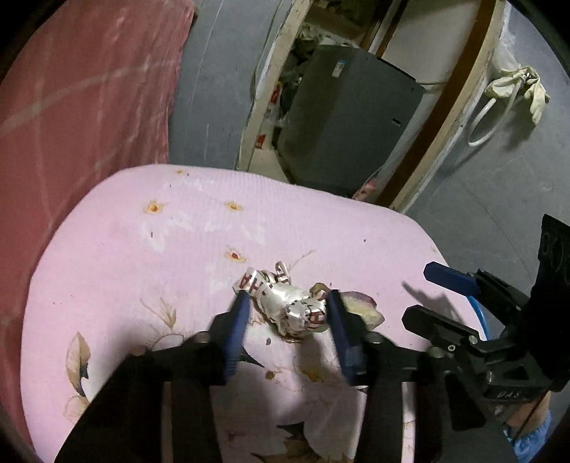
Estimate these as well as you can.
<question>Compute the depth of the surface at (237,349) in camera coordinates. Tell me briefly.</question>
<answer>8.3 centimetres, roughly.</answer>
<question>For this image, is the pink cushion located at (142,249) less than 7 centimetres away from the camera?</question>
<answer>No</answer>
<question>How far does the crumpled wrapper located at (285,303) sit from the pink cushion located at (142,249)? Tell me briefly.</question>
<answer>approx 10.0 centimetres</answer>
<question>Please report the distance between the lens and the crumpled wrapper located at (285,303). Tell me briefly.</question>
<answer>Estimated at 12.0 centimetres.</answer>
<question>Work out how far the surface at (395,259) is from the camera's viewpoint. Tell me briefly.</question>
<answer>Maybe 22.0 centimetres.</answer>
